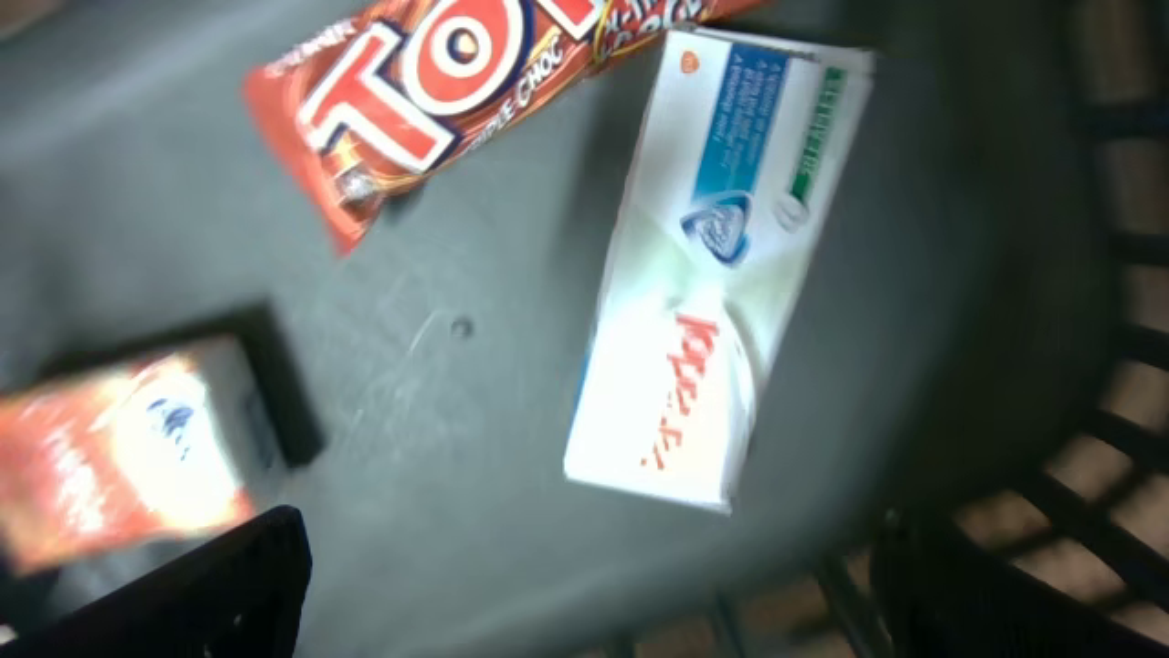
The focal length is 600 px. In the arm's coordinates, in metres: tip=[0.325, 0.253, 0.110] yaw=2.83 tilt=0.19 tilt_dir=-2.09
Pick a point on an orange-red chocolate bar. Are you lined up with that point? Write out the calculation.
Orange-red chocolate bar: pixel (421, 92)
Spot straight below the gripper: (576, 383)
Error right in the picture ≈ -0.037 m
Error up in the picture ≈ 0.074 m
Picture right, in the arm's axes = (cos(yaw), sin(yaw)) = (cos(2.83), sin(2.83)) = (-0.952, 0.307)
Picture up, in the arm's axes = (-sin(yaw), cos(yaw)) = (-0.307, -0.952)
Move = error right × picture right + error up × picture up = -0.037 × (-0.952, 0.307) + 0.074 × (-0.307, -0.952) = (0.013, -0.082) m
Goal = tip + move = (0.325, 0.253) + (0.013, -0.082) = (0.338, 0.171) m
Distance to move = √(0.013² + (-0.082)²) = 0.083 m
Lined up (within 0.02 m)? 0.083 ≥ 0.02, so no
